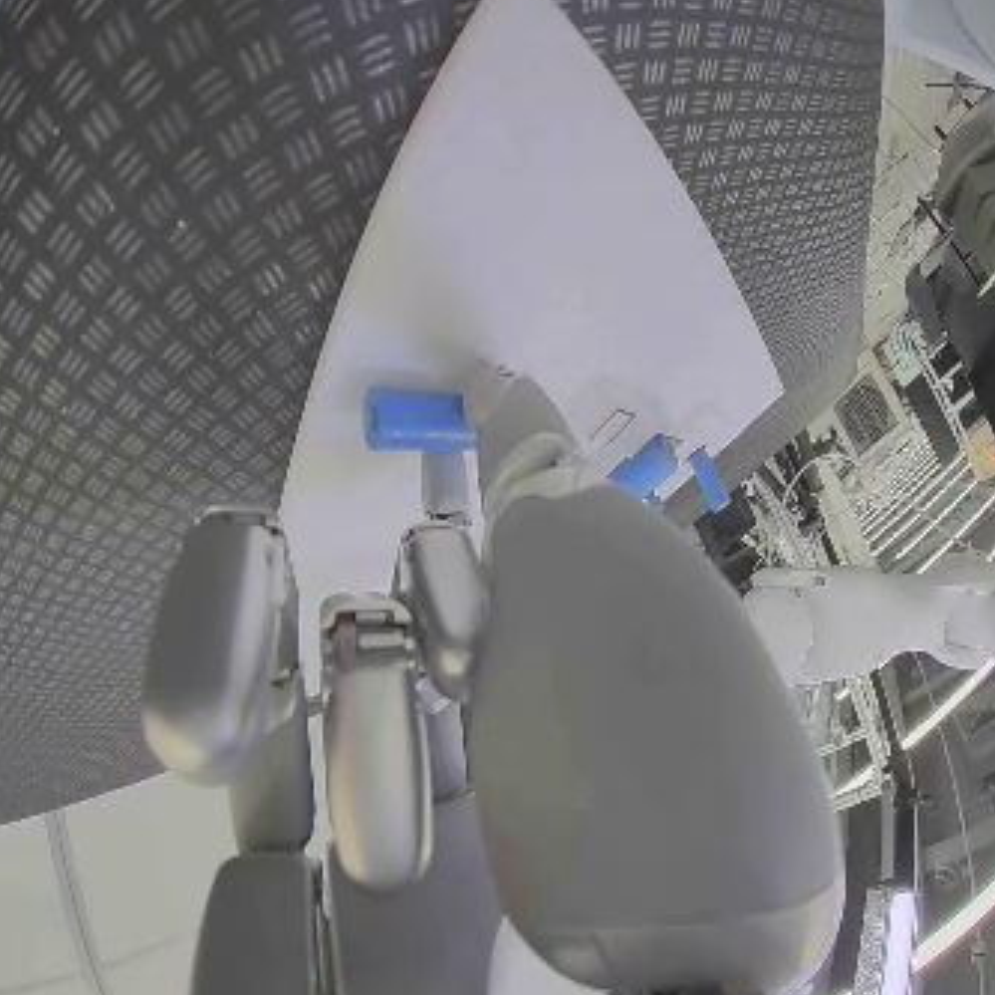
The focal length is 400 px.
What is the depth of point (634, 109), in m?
0.081
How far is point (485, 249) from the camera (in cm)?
9.8
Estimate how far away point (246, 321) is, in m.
0.080
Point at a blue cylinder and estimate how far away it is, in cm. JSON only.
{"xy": [428, 422], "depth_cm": 12.5}
